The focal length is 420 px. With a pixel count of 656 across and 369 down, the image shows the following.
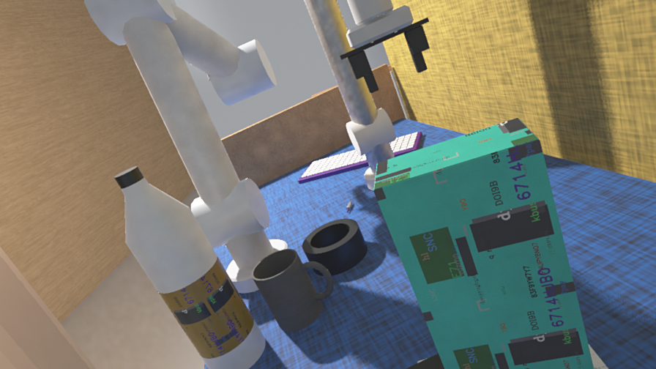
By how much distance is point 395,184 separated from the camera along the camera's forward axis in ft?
0.764

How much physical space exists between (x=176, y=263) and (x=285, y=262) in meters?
0.185

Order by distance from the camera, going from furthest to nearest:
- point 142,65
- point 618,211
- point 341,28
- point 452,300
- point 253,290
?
point 341,28, point 253,290, point 142,65, point 618,211, point 452,300

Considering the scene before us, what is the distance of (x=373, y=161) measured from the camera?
0.945 m

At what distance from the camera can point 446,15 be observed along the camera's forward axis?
0.954 metres

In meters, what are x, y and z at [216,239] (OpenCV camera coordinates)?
(-0.199, 0.099, 0.748)

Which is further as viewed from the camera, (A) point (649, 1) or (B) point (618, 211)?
(B) point (618, 211)

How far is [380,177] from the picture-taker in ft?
0.815

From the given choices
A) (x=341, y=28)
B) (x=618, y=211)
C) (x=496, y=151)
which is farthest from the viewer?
(x=341, y=28)

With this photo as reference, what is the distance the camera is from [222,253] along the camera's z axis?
0.991 m

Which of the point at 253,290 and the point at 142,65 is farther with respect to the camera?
the point at 253,290

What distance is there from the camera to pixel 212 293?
0.549 m

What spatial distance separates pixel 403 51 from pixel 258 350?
0.975 m

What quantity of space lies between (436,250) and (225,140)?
1.149 metres

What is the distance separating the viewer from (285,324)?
619mm

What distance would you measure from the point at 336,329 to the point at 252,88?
0.496m

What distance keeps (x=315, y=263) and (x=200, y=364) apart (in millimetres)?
1601

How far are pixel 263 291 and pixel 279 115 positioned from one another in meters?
0.824

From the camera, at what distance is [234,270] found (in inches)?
31.51

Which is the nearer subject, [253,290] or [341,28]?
[253,290]

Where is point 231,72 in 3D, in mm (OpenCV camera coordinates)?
(-186, -216, 811)

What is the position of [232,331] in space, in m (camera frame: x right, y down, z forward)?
(-0.130, 0.199, 0.568)

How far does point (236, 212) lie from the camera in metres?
0.728
